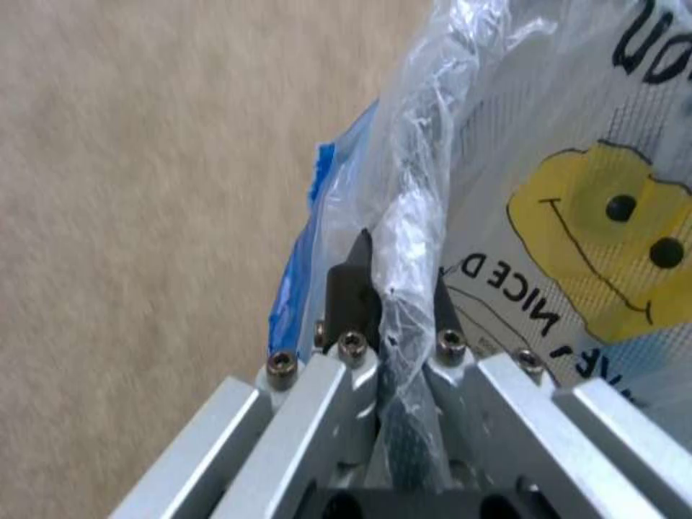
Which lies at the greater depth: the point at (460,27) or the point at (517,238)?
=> point at (517,238)
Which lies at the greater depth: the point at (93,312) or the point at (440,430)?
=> point at (93,312)
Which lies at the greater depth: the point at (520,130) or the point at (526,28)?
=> point at (520,130)
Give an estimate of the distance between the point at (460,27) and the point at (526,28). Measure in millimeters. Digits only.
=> 40
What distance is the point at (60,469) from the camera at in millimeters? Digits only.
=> 287
